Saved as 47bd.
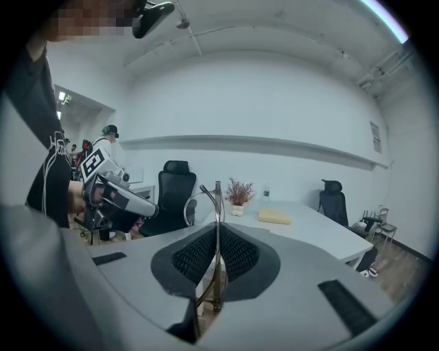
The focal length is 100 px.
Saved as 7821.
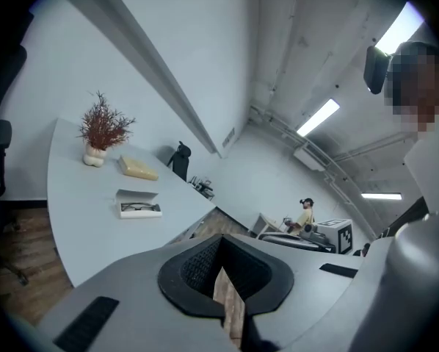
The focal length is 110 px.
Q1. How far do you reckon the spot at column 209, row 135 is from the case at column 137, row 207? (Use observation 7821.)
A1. 1.9 meters

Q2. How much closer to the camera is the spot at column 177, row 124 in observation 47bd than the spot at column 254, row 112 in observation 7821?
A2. 1.7 meters

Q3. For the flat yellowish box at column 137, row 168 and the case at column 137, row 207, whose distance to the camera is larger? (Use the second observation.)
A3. the flat yellowish box

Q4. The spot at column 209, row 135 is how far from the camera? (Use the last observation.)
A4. 2.0 meters

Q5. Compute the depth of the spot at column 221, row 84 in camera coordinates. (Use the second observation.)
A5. 1.3 meters

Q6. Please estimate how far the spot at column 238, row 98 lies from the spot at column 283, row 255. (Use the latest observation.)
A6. 2.6 meters

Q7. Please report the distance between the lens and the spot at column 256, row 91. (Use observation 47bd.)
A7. 1.1 meters

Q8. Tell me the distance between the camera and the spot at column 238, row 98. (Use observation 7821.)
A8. 2.0 meters

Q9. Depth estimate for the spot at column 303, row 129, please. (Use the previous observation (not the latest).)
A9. 1.0 meters

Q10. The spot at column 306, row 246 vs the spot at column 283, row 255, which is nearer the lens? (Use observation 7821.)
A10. the spot at column 283, row 255

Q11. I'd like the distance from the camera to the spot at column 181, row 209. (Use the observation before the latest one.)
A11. 1.3 meters

